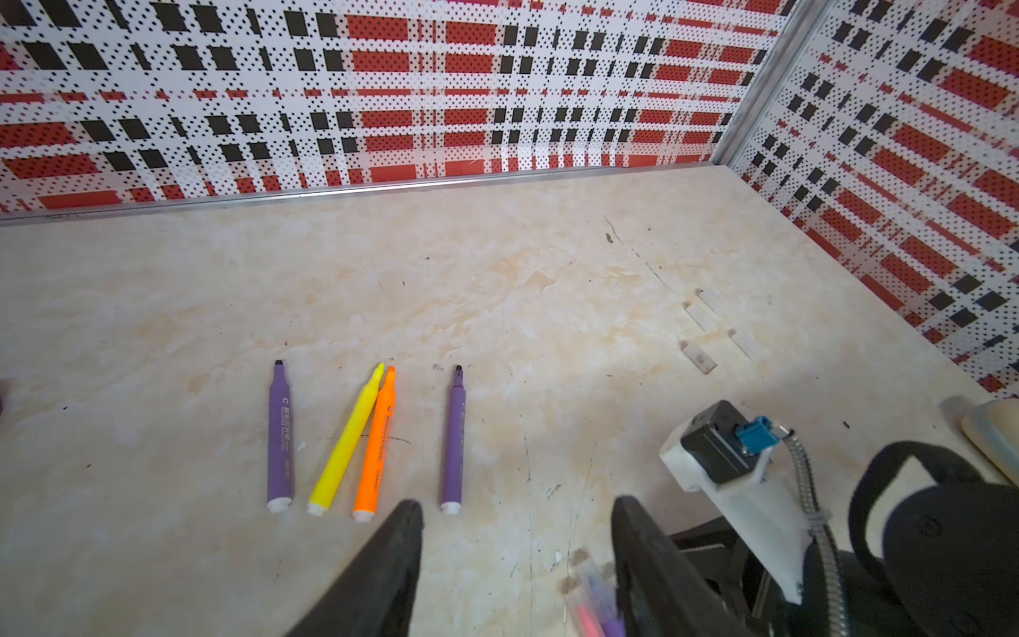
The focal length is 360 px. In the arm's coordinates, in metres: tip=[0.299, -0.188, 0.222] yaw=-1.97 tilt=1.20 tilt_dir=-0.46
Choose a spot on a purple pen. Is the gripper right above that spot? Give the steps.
Purple pen: pixel (458, 394)
Where the gripper would land: (469, 603)
Gap right in the image ≈ -0.023 m
Gap up in the image ≈ 0.141 m
Image right, in the arm's axes = (cos(yaw), sin(yaw)) = (cos(-1.97), sin(-1.97)) = (-0.389, -0.921)
Image up, in the arm's axes = (-sin(yaw), cos(yaw)) = (0.921, -0.389)
Move = gap right × image right + gap up × image up = -0.023 × (-0.389, -0.921) + 0.141 × (0.921, -0.389) = (0.139, -0.034) m
New position = tip + move = (0.299, -0.188) + (0.139, -0.034) = (0.438, -0.222) m
Distance to move = √(0.139² + (-0.034)²) = 0.143 m
Lined up (within 0.02 m)? 0.143 ≥ 0.02, so no
